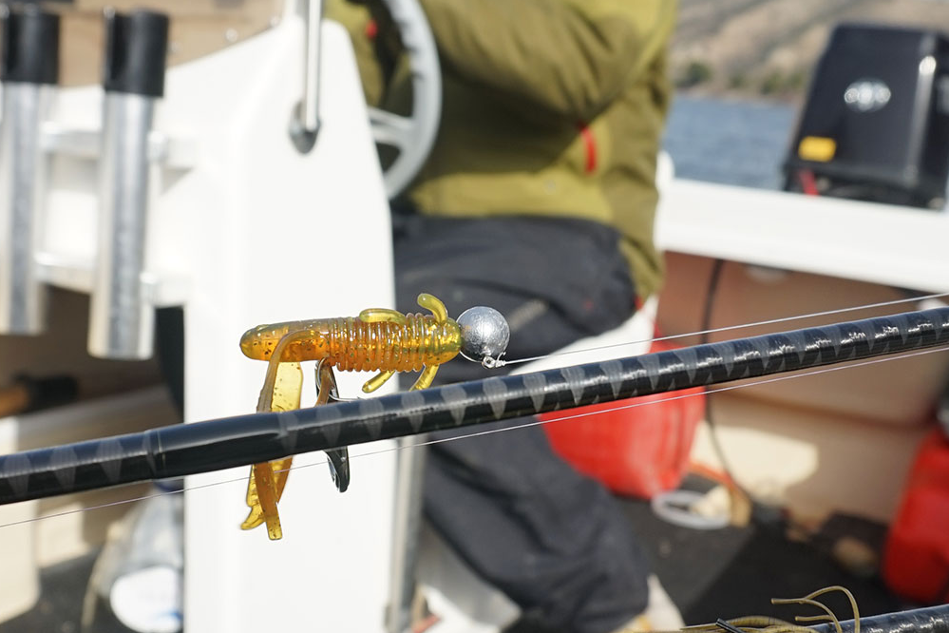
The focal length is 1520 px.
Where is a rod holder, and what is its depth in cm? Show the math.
Pixel: (125, 185)
Endpoints: (115, 356), (140, 10)
Apparent size = sqrt((140 - 115)^2 + (356 - 10)^2) = 347 px
Physical size ≈ 31.1 cm
Distance from the camera = focal length * physical size / apparent size = 1520 * 31.1 / 347 = 136.2 cm
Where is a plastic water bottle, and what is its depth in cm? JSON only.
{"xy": [136, 618], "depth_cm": 152.5}
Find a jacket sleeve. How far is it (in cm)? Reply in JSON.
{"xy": [566, 16], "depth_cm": 166.3}
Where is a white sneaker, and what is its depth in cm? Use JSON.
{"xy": [454, 608], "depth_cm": 185.7}
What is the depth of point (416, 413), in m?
0.736
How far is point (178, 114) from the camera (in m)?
1.394
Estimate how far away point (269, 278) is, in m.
1.382
